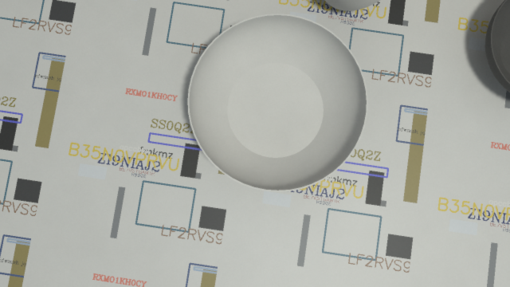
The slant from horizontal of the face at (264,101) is 0 degrees.
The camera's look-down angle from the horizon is 85 degrees.
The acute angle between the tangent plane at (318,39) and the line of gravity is 26 degrees.
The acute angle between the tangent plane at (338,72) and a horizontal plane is 51 degrees.
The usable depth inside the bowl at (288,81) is 51 millimetres.
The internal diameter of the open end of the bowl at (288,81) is 171 millimetres.
